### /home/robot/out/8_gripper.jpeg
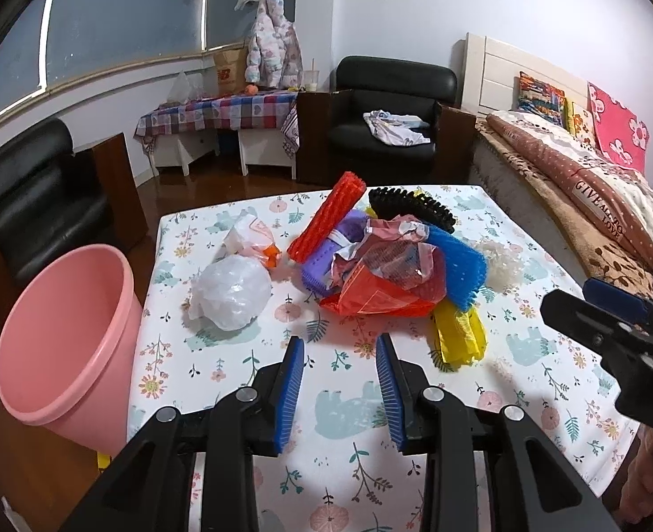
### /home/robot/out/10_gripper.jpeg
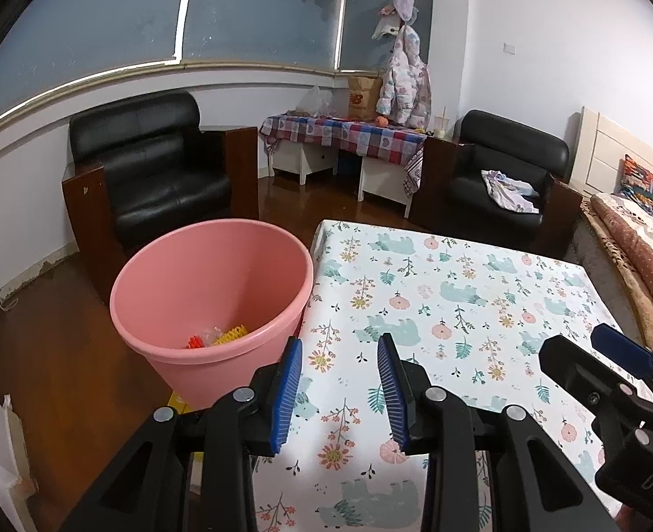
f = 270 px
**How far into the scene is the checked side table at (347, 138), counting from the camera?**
Approx. 1626 millimetres.

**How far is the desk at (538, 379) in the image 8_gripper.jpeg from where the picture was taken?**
Approx. 168 millimetres.

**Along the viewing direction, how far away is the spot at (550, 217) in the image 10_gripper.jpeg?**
Approx. 998 millimetres.

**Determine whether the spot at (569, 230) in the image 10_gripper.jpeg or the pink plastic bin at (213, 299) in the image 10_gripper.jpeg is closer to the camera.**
The pink plastic bin at (213, 299) in the image 10_gripper.jpeg.

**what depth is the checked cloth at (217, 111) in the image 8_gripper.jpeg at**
Approx. 1376 millimetres.

